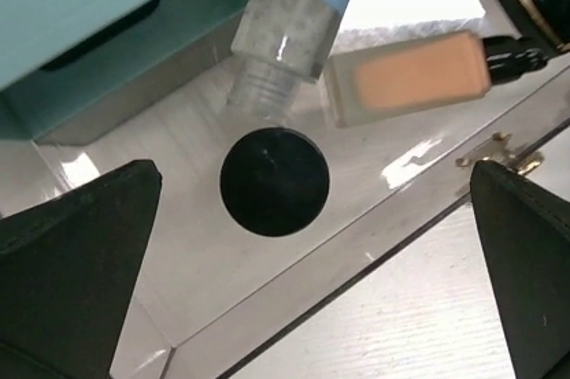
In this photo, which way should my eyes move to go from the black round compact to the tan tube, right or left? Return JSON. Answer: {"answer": "right"}
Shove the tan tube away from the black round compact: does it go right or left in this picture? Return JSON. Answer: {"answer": "right"}
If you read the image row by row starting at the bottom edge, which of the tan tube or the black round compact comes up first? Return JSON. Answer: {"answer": "the black round compact"}
